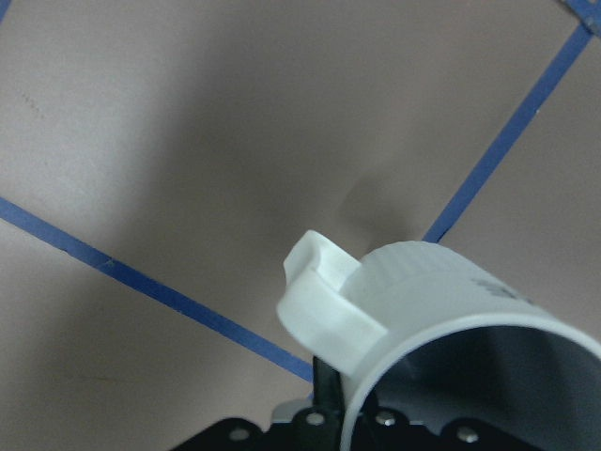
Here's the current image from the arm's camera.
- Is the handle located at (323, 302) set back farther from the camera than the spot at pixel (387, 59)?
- No
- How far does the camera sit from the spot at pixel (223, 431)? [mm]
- Roughly 106 mm.
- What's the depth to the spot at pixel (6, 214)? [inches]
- I'd say 8.6 in.
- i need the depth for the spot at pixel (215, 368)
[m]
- 0.248 m, roughly.
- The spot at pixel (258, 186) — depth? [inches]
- 8.9 in, roughly.
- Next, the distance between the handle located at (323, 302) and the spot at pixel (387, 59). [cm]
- Around 14.0 cm.
